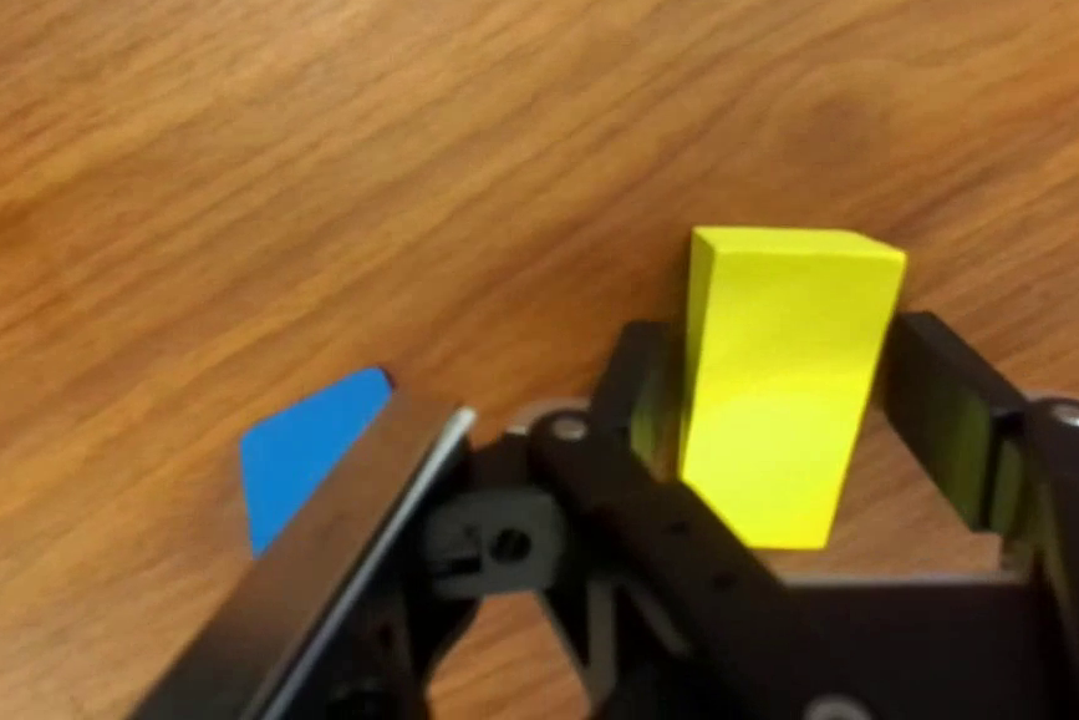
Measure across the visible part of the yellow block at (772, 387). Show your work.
Physical size ≈ 3.0 cm
Opposite edges: (686, 382), (869, 394)
Apparent size = √((869 - 686)² + (394 - 382)²) = 183 px
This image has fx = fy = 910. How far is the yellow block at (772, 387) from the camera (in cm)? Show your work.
Distance = focal length × physical size / apparent size = 910 × 3.0 / 183 = 14.9 cm
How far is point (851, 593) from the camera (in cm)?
9.4
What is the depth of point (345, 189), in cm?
15.5
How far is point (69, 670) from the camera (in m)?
0.166
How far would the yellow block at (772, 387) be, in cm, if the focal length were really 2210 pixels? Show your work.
Distance = focal length × physical size / apparent size = 2210 × 3.0 / 183 = 36.2 cm
